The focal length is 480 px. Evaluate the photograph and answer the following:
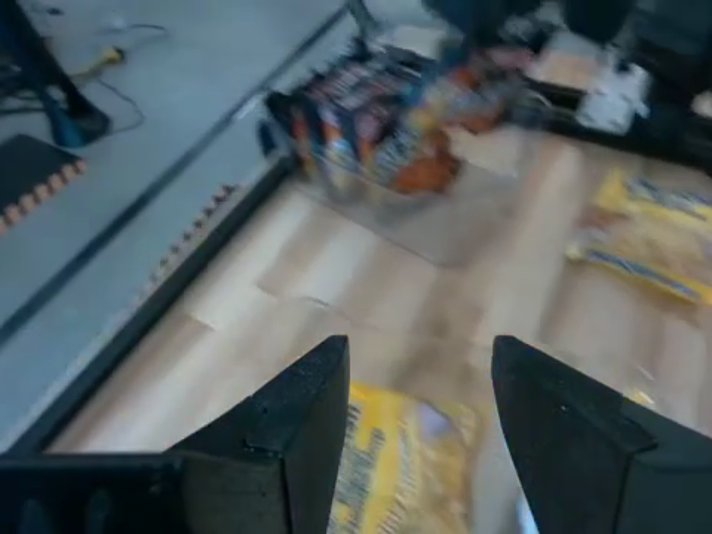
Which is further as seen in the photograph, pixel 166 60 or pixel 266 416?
pixel 166 60

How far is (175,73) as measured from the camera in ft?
7.912

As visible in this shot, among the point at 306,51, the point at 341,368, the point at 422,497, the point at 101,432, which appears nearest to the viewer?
the point at 341,368

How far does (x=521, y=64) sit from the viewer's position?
15.03 inches

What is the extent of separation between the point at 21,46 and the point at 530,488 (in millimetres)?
2355

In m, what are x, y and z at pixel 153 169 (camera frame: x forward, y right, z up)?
(1.979, -0.815, 0.392)

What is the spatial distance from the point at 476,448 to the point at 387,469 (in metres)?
0.064

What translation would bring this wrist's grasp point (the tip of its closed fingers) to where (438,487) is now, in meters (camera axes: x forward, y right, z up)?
(0.205, 0.040, -0.126)

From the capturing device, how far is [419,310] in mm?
441

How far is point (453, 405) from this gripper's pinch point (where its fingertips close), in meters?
0.258

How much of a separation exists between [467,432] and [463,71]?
0.282m

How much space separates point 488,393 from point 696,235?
0.236 metres

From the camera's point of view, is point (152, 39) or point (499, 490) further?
point (152, 39)

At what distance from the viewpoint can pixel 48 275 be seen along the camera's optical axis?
5.568ft

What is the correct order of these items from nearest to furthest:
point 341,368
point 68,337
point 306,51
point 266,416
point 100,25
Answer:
point 266,416 < point 341,368 < point 68,337 < point 306,51 < point 100,25

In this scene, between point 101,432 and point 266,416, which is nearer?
point 266,416

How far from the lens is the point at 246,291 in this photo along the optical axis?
1.562 ft

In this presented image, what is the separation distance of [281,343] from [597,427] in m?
0.390

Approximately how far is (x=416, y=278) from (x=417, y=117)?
149 mm

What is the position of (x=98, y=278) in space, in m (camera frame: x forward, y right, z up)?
(1.657, -0.867, -0.038)

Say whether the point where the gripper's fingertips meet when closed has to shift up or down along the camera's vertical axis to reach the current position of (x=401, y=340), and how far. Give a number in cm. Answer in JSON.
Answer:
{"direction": "down", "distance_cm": 4.5}

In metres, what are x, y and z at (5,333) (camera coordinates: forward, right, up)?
(1.565, -1.114, -0.211)

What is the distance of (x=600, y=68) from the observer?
63.1cm

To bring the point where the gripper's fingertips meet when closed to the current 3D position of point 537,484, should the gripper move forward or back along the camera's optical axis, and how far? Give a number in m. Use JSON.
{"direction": "back", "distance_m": 0.028}

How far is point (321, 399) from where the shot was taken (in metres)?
0.076

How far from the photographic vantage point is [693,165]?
50.8cm

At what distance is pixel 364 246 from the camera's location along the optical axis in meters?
0.494
